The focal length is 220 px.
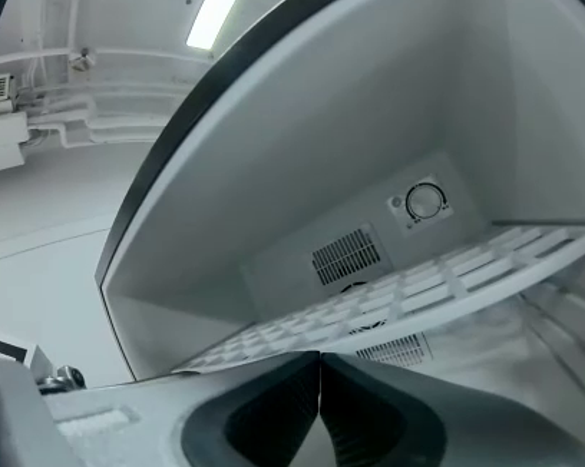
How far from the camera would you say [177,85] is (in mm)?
1914

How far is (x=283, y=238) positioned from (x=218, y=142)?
219 mm

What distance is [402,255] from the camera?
233 mm

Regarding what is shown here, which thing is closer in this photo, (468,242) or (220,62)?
(220,62)

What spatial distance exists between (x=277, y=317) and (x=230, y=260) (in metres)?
0.122

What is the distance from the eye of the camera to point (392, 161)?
0.197 metres

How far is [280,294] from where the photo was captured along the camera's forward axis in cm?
32.7

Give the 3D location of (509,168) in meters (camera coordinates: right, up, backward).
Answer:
(0.141, 0.047, -0.099)

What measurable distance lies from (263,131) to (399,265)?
0.701 feet

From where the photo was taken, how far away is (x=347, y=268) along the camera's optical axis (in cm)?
27.0

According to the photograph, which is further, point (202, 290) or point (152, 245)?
point (202, 290)

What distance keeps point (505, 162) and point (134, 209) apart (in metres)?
0.247

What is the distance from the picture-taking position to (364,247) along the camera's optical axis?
0.256 metres

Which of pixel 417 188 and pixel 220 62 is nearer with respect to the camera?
pixel 220 62

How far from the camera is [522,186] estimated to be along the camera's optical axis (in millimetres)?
93

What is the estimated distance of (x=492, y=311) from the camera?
0.174 m

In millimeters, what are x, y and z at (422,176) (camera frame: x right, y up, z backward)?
(144, 66, -213)

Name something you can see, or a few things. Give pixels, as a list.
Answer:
- shelf [442,281]
